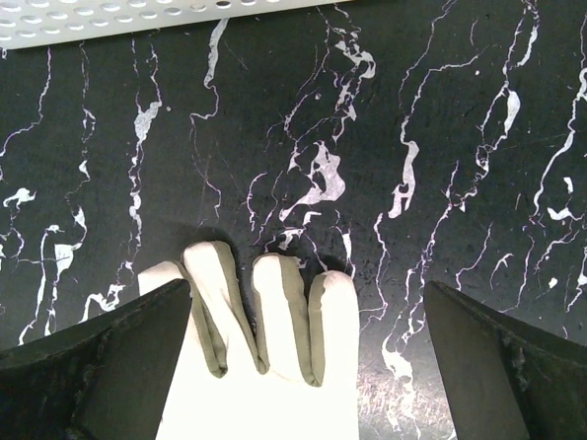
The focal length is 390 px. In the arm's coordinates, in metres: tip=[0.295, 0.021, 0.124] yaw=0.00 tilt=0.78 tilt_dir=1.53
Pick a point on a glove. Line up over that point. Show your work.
Glove: at (266, 403)
Going straight down, the gripper lands at: (302, 252)
Gap right in the picture: about -0.025 m
Gap up in the picture: about -0.106 m
Picture right, in the arm's axes = (cos(yaw), sin(yaw)) = (cos(0.00), sin(0.00)) = (1.000, 0.000)
Picture up, in the arm's axes = (-sin(yaw), cos(yaw)) = (0.000, 1.000)
Move = gap right * picture right + gap up * picture up = -0.025 * (1.000, 0.000) + (-0.106) * (0.000, 1.000) = (-0.025, -0.106) m
New position = tip + move = (0.295, 0.021) + (-0.025, -0.106) = (0.270, -0.085) m
Length of the move = sqrt((-0.025)^2 + (-0.106)^2) = 0.109 m
Lined up before the move (within 0.02 m)? 0.109 >= 0.02, so no
